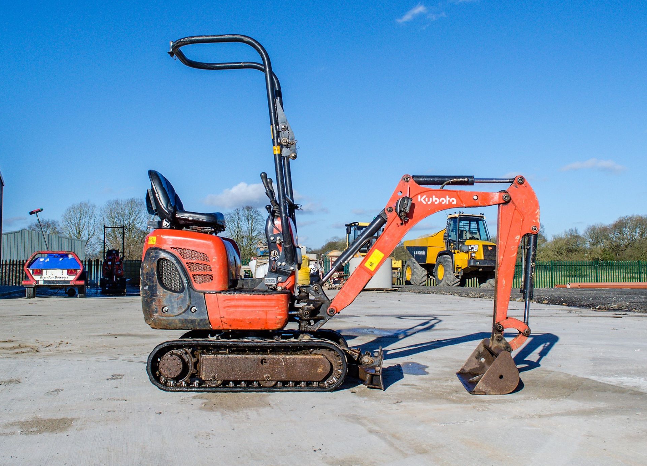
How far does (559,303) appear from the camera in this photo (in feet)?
51.0

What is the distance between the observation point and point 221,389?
519cm

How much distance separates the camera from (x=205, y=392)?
5.23 meters

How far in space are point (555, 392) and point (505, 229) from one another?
178 cm

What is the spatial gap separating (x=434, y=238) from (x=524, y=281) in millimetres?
20330

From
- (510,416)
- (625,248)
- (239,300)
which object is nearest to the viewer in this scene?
(510,416)

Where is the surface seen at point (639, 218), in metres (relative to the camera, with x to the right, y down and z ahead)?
(24.95, -1.15, 41.50)

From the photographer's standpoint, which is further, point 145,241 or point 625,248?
point 625,248

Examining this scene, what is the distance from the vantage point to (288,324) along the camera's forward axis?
10297 millimetres

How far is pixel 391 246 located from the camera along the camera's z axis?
5852 millimetres

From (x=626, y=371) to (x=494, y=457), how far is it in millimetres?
3637

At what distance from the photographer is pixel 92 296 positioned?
64.9ft

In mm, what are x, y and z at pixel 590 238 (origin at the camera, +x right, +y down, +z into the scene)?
(21805, 445, 42938)

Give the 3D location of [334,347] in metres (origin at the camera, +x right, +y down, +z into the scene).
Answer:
(0.11, 1.15, 5.26)

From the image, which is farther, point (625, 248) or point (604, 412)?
point (625, 248)

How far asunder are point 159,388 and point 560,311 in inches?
438

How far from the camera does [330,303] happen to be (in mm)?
5820

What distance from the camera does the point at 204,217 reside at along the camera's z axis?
18.9 ft

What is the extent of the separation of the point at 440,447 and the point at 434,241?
2288 centimetres

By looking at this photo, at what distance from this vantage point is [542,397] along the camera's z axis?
512 centimetres

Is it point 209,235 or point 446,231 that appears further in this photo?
point 446,231

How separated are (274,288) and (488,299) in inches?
508

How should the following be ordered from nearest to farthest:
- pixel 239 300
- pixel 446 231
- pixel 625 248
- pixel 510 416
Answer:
1. pixel 510 416
2. pixel 239 300
3. pixel 446 231
4. pixel 625 248
